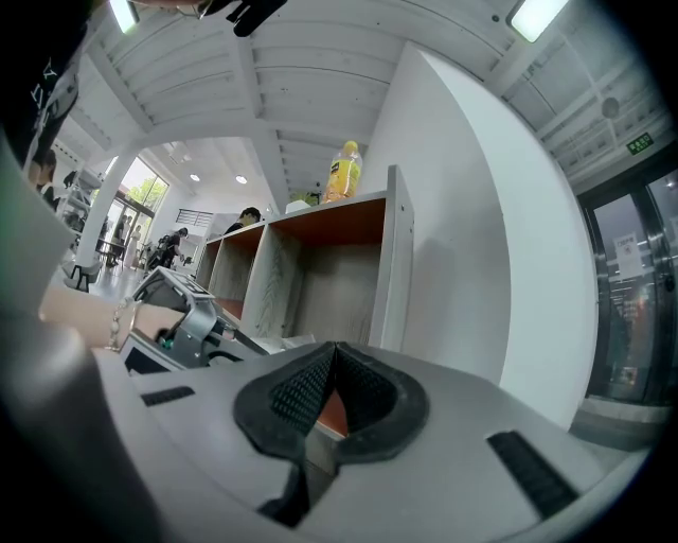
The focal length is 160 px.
Checking: how far is the spot at pixel (268,132) from my camera right now?

1.38 meters

Checking: how far is the spot at pixel (314,163) from my camera right now?

2.02 meters

Checking: how far is the spot at pixel (355,134) from my camera right now?

1.32 meters

